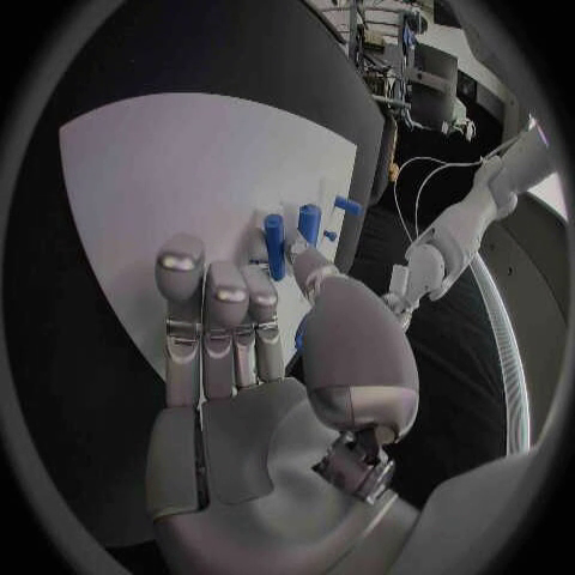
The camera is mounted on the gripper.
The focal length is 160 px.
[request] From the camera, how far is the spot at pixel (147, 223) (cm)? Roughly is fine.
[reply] roughly 6 cm
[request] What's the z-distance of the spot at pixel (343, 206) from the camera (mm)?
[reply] roughly 228 mm
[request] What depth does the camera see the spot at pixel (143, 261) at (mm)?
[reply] roughly 65 mm
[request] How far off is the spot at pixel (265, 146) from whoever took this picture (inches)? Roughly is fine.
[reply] roughly 4 in
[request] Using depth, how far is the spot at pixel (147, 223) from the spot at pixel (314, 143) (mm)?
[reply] roughly 165 mm
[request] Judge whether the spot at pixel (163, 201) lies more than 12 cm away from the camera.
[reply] no
